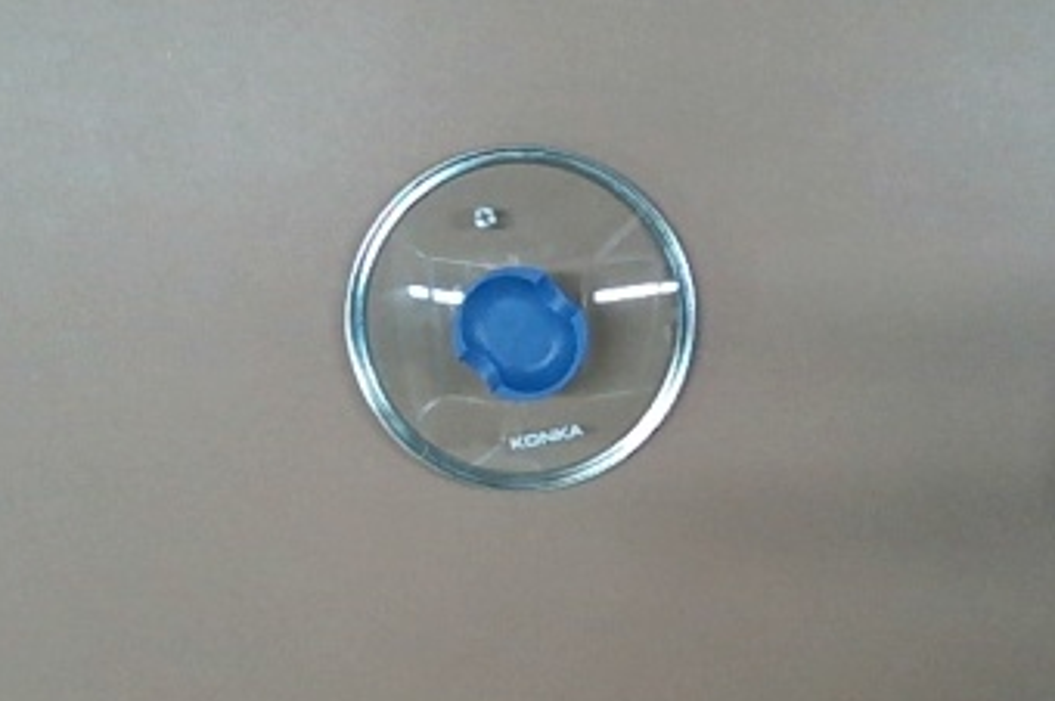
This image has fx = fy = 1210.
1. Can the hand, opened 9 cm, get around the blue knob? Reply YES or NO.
YES
